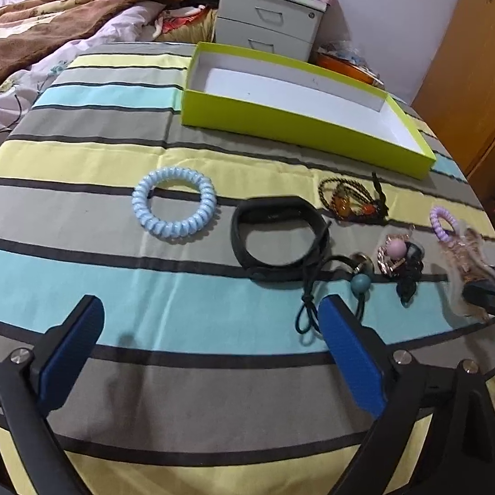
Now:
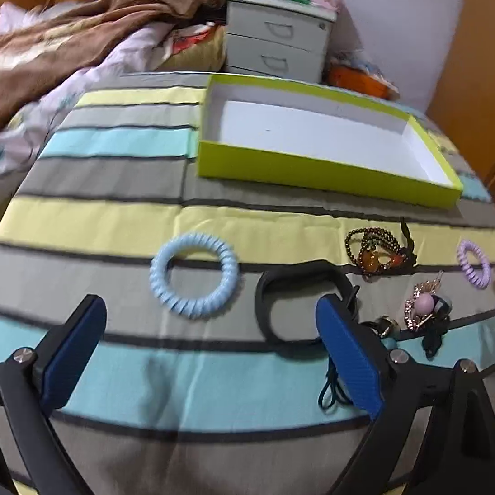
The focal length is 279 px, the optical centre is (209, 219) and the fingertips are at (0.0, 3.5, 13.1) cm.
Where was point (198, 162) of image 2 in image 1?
[182, 112]
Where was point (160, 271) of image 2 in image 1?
[141, 197]
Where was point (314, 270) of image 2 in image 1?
[287, 203]
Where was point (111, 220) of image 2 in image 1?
[97, 158]
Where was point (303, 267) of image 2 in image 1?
[277, 200]
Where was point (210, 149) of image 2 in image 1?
[193, 97]
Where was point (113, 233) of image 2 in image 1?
[98, 168]
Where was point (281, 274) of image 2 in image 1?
[257, 204]
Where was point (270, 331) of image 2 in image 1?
[245, 257]
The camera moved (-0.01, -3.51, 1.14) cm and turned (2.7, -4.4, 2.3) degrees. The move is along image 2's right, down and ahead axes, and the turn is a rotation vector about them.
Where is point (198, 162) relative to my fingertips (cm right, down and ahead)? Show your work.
In image 1: (182, 112)
Lens distortion: too large to triangulate
Depth by eye ≈ 21.3 cm
Right of the camera = (x − centre x) × depth / focal length = (198 − 209) × 21.3 / 279 = -0.8 cm
Down from the camera = (y − centre y) × depth / focal length = (162 − 219) × 21.3 / 279 = -4.4 cm
From the fingertips = (right, down, depth) − fingertips = (-0.8, -4.4, 21.3) − (0.0, 3.5, 13.1) = (-0.8, -7.9, 8.2) cm
Would the fingertips close on that exact spot? no
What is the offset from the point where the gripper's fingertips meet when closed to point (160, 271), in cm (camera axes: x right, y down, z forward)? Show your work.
In image 1: (141, 197)
Lens distortion: small
With the camera's turn undone = (141, 197) rotated by (-2.7, 4.4, -2.3) degrees = (163, 213)
Parallax in y = 213 − 271 = -58 px
Pixels from centre = 213 − 219 = -6 px
Depth = (focal length × move down − pixels from centre × move ahead) / parallax = (279 × (-3.51) − (-6) × 1.14) / (-58) = (-979.29 − (-6.84)) / (-58) = -972.45 / (-58) = 16.8 cm
Right of the camera = (x − centre x) × depth / focal length = (160 − 209) × 16.8 / 279 = -3.0 cm
Down from the camera = (y − centre y) × depth / focal length = (271 − 219) × 16.8 / 279 = 3.1 cm
From the fingertips = (right, down, depth) − fingertips = (-3.0, 3.1, 16.8) − (0.0, 3.5, 13.1) = (-3.0, -0.4, 3.7) cm
Would the fingertips close on that exact spot? no
